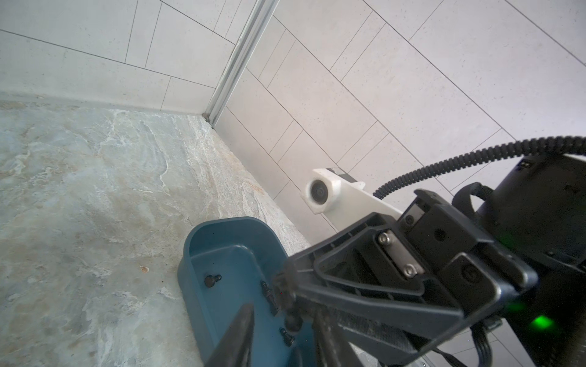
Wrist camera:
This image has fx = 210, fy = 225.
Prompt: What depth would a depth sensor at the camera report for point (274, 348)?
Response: About 30.5 cm.

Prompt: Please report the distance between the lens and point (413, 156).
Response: Roughly 46.4 cm.

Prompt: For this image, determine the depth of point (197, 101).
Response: About 59.3 cm.

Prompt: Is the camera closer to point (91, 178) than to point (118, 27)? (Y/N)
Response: Y

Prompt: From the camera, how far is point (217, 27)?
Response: 48.6 cm, roughly.

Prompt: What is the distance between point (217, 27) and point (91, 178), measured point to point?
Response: Roughly 41.3 cm.

